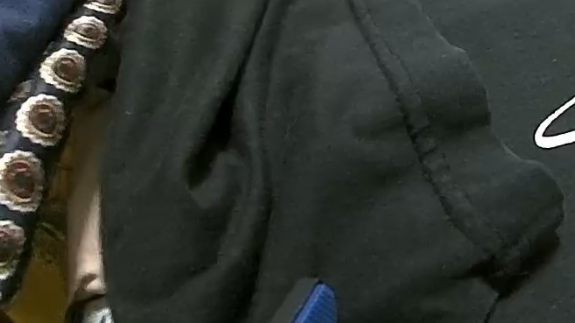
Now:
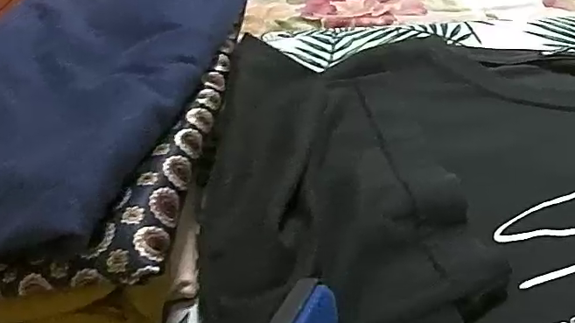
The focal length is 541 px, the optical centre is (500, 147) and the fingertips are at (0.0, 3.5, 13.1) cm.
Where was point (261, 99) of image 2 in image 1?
out of view
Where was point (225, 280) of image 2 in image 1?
[124, 278]
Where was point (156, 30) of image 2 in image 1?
out of view
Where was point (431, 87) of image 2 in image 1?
out of view
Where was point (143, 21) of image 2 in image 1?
out of view
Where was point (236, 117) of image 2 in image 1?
[144, 18]
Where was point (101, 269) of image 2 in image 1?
out of view
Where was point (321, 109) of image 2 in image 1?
out of view
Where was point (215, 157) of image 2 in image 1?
[118, 85]
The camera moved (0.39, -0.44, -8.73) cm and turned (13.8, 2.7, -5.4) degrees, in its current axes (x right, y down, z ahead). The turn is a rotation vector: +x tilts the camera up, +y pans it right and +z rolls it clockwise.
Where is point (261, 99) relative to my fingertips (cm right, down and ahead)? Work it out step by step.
Same point in image 1: out of view, so can't triangulate
Depth by eye ≈ 24.4 cm
Right of the camera ≈ -11.6 cm
Down from the camera ≈ -2.3 cm
From the fingertips = (right, down, depth) - fingertips = (-11.6, -2.3, 24.4) - (0.0, 3.5, 13.1) = (-11.6, -5.8, 11.3) cm
If I closed now, would that point be between the fingertips? no
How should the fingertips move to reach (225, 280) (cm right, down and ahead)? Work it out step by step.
Same point in image 1: (124, 278)
Lens distortion: too large to triangulate
Depth by eye ≈ 17.9 cm
Right of the camera ≈ -10.3 cm
Down from the camera ≈ 5.0 cm
From the fingertips = (right, down, depth) - fingertips = (-10.3, 5.0, 17.9) - (0.0, 3.5, 13.1) = (-10.3, 1.5, 4.8) cm
If I closed now, would that point be between the fingertips? no
